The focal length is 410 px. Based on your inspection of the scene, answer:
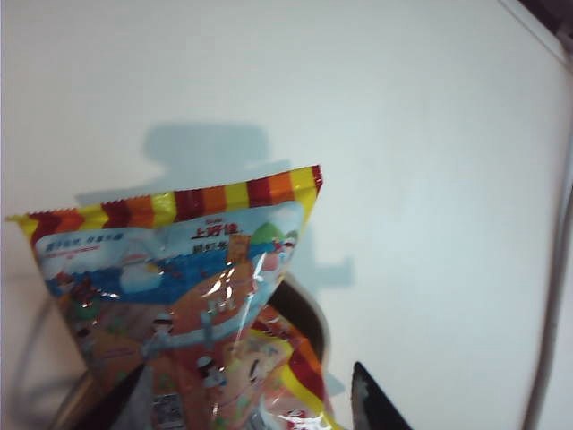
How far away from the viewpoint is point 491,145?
0.333 m

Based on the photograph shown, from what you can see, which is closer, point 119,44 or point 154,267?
point 154,267

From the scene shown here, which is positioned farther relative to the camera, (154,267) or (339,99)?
(339,99)

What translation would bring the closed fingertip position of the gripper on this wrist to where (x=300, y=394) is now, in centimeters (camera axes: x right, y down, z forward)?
(1.3, 5.7, 11.7)

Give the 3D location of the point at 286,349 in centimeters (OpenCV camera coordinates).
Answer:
(-0.3, 7.0, 20.9)

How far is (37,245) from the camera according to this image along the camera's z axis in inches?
7.51

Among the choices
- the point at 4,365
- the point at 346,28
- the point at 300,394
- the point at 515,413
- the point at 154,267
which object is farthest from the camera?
the point at 346,28

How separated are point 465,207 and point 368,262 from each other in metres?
0.091

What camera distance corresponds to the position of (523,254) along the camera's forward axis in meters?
0.320

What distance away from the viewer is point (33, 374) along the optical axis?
0.878ft

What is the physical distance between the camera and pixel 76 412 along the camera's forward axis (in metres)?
0.226

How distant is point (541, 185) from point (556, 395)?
161mm

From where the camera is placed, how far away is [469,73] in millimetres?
342

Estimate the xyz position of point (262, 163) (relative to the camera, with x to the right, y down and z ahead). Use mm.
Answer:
(-22, -38, 309)

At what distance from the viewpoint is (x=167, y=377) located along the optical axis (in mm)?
171

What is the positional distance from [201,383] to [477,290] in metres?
0.229

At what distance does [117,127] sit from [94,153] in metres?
0.025

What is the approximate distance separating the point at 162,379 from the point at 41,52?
26.9 centimetres

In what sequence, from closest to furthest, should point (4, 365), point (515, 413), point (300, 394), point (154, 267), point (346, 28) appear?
point (154, 267) < point (300, 394) < point (4, 365) < point (515, 413) < point (346, 28)

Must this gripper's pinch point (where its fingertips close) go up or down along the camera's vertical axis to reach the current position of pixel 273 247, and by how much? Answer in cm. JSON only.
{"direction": "up", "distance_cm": 2.2}

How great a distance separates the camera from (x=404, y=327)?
0.300m

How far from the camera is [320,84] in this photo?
326 mm

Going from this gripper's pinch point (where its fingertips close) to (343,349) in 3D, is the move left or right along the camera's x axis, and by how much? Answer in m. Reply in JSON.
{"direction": "right", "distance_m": 0.046}

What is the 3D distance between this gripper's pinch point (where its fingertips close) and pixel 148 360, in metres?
0.097

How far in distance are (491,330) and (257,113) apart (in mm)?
242

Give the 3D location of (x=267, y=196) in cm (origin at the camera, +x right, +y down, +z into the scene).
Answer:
(-1.2, -0.8, 19.6)

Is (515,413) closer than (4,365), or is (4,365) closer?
(4,365)
